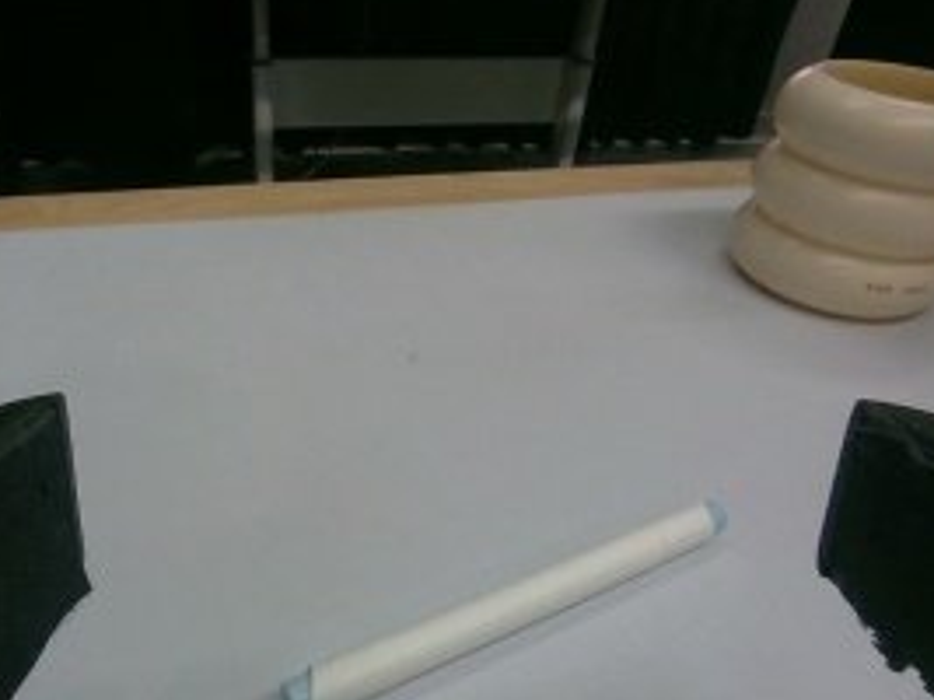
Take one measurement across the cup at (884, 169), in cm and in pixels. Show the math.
Actual size ≈ 12.7 cm
Edge pixels: (832, 314), (922, 68)
Size in the image = √((922 - 832)² + (314 - 68)²) = 262 px
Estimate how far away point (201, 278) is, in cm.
35.7
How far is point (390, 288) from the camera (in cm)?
36.0
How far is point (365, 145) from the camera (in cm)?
208.6
